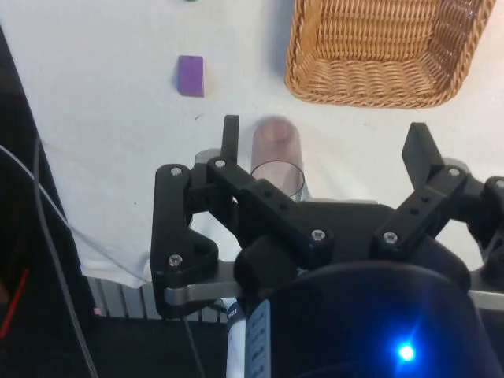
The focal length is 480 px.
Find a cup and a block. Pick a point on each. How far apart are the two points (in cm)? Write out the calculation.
Cup: pixel (277, 156), depth ≈ 58.1 cm
Block: pixel (190, 76), depth ≈ 58.0 cm
Gap across the image ≈ 14.2 cm
Depth gap = 58.1 - 58.0 = 0.1 cm
Distance = sqrt(gap across the image^2 + depth gap^2) = sqrt(14.2^2 + 0.1^2) = 14.2 cm
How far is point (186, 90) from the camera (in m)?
0.582
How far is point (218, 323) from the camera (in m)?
1.071
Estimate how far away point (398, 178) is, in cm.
71.9
